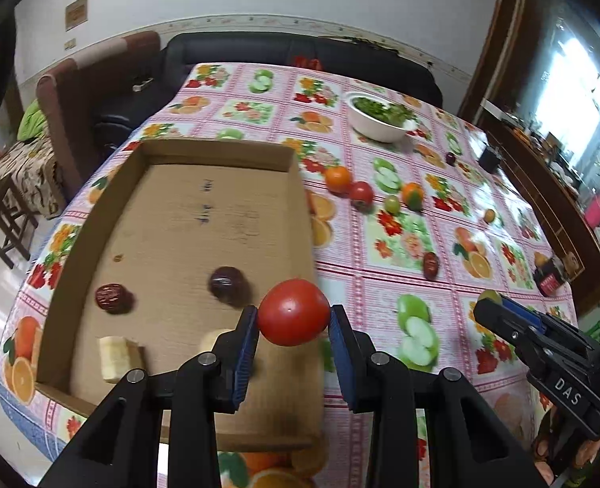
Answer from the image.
Checking: how far is the point at x=161, y=58 from my camera right now?
Answer: 104.4 cm
Range to the point at x=395, y=231?
Answer: 28.0 cm
is the camera less than 22 cm away from the point at x=477, y=153
Answer: no
Using depth, how far is the point at x=180, y=362 from the point at x=252, y=349?
Answer: 9.4 cm
Is the gap between the camera and the point at x=252, y=349 smaller than 4.7 cm?
Answer: no
How far into the scene is the point at x=262, y=442, counting from the camera?
Answer: 10.6 cm
which one closer to camera, the point at x=118, y=95 or the point at x=180, y=362?
Answer: the point at x=180, y=362
Estimate the true distance between the point at x=118, y=95 and the point at x=262, y=442.
Answer: 165.4 cm
